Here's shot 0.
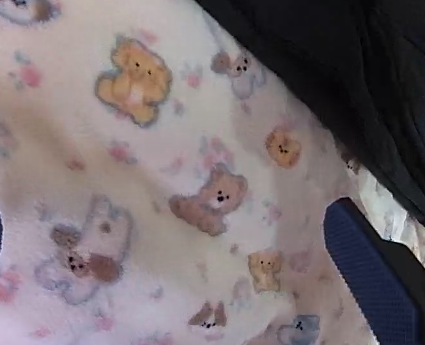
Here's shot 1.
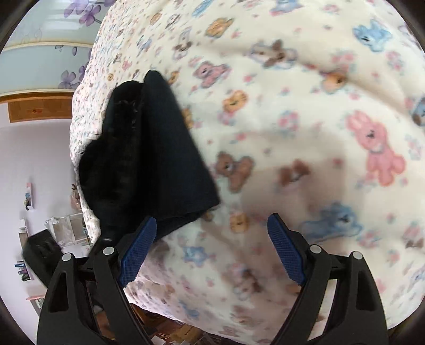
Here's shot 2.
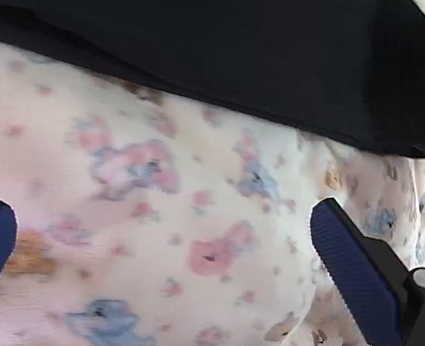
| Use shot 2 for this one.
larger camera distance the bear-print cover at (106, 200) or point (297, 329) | point (297, 329) |
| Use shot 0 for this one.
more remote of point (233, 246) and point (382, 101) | point (382, 101) |
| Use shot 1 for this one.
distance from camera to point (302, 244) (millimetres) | 72 |
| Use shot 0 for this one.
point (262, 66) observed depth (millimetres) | 195 |
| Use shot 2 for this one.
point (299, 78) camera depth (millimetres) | 241 |
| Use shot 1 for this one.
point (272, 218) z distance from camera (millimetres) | 104 |
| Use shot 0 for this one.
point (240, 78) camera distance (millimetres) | 187 |
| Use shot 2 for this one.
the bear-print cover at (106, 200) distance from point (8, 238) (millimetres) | 78 |
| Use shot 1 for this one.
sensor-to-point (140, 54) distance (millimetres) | 231 |
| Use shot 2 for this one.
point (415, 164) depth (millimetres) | 363 |
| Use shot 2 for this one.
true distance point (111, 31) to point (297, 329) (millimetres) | 265 |
